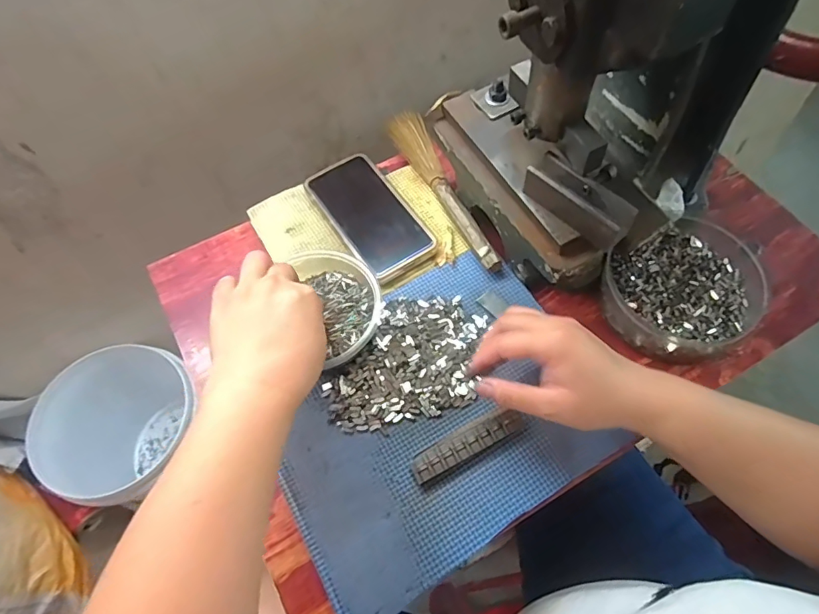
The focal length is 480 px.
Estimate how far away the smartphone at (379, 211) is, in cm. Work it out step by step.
Opposite edges: (327, 168), (408, 269)
Real span parallel to the image plane ~ 13.2 cm
Apparent span = sqrt((408 - 327)**2 + (269 - 168)**2) = 129 px
Distance from the camera = focal length * real span / apparent span = 480 * 13.2 / 129 = 49.1 cm
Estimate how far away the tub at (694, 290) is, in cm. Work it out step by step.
Opposite edges: (601, 290), (768, 290)
Real span parallel to the image plane ~ 15.2 cm
Apparent span = 768 - 601 = 167 px
Distance from the camera = focal length * real span / apparent span = 480 * 15.2 / 167 = 43.7 cm
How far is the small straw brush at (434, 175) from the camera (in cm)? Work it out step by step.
Opposite edges: (403, 112), (489, 270)
Real span parallel to the image plane ~ 18.7 cm
Apparent span = sqrt((489 - 403)**2 + (270 - 112)**2) = 180 px
Distance from the camera = focal length * real span / apparent span = 480 * 18.7 / 180 = 49.9 cm
